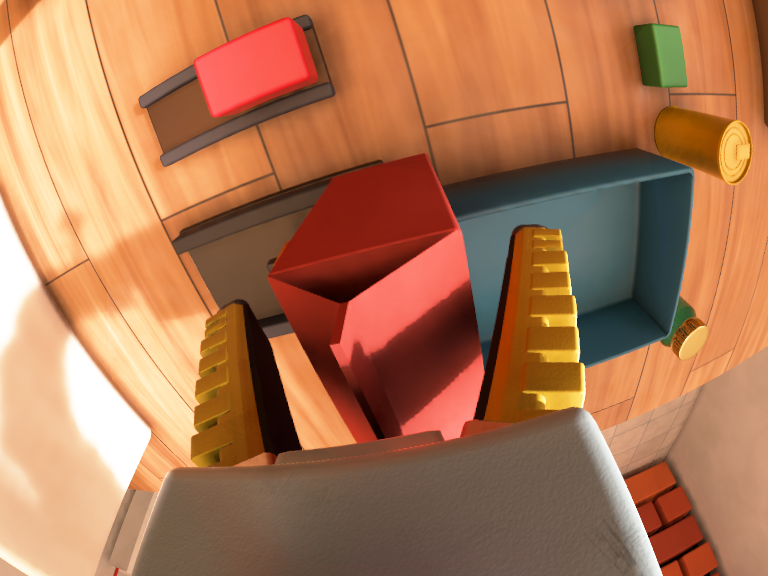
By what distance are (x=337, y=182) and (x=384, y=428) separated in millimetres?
146

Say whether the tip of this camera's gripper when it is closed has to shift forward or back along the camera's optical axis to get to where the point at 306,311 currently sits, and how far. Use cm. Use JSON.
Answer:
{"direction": "back", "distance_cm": 4.5}

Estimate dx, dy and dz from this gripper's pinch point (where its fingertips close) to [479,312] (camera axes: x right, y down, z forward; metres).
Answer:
(0.098, 0.023, 0.207)

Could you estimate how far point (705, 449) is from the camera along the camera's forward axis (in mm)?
1882

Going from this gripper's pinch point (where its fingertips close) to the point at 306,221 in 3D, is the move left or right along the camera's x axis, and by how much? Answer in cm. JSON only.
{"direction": "left", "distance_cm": 3.0}

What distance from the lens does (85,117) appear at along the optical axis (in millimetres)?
230

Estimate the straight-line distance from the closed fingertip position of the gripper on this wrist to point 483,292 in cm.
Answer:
21.9

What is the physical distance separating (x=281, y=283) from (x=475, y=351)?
66 mm

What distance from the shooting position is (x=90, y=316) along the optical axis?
0.349 meters

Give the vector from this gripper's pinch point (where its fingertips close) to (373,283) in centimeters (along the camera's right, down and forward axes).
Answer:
(-0.2, -0.3, -4.3)

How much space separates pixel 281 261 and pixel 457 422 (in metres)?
0.083

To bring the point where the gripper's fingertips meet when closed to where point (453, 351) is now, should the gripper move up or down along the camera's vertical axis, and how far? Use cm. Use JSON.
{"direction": "down", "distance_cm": 1.8}

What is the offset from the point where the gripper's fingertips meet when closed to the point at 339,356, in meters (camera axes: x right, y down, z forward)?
(-0.007, 0.011, -0.074)

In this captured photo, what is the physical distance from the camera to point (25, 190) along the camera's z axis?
0.256 meters

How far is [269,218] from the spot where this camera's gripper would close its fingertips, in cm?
16.7

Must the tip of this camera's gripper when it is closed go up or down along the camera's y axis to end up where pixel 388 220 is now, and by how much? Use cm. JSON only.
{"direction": "up", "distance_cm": 2.4}

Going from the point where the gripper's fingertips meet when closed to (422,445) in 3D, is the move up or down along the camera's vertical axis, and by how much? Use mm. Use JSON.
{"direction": "down", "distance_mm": 22}

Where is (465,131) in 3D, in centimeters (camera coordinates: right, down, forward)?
(6.6, -12.7, 26.3)

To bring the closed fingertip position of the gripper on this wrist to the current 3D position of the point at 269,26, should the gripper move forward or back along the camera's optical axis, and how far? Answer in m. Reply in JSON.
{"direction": "forward", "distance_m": 0.022}

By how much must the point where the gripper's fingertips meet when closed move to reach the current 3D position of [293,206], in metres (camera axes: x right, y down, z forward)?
(-0.069, -0.066, 0.124)
